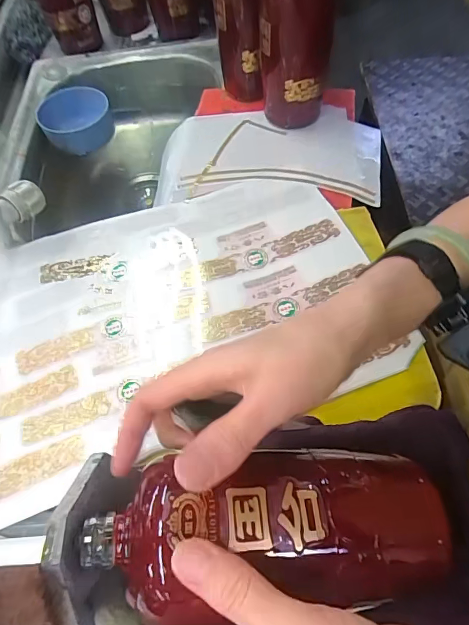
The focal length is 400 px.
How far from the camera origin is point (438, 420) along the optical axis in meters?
0.29

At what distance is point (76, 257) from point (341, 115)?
38.9 centimetres

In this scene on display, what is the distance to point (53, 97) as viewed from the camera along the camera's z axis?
637 mm

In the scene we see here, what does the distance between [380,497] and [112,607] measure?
0.15 m

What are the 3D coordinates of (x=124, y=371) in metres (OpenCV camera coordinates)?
(-0.101, 0.054, 0.366)

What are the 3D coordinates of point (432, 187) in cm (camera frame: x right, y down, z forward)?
(35.8, -22.6, 72.3)

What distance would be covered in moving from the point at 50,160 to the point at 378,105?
672mm

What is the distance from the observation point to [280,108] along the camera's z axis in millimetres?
558

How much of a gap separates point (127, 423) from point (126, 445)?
0.040ft

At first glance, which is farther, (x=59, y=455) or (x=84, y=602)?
(x=59, y=455)

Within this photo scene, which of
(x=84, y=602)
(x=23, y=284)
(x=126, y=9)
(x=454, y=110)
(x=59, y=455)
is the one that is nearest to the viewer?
(x=84, y=602)

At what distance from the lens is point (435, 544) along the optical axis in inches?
8.73

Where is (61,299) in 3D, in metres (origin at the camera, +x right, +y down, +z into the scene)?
(-0.177, -0.013, 0.410)

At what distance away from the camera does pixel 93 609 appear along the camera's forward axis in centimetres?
20.8

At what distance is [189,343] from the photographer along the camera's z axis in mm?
373

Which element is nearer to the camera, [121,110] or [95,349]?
[95,349]

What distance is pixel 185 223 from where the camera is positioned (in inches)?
17.67

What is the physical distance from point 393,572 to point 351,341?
0.412 ft

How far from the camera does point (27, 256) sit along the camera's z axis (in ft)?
1.45

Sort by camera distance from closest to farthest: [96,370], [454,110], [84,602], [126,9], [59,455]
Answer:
[84,602] < [59,455] < [96,370] < [126,9] < [454,110]

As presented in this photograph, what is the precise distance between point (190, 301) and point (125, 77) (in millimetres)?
530

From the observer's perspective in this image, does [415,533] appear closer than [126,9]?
Yes

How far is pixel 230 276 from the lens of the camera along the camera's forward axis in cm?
40.9
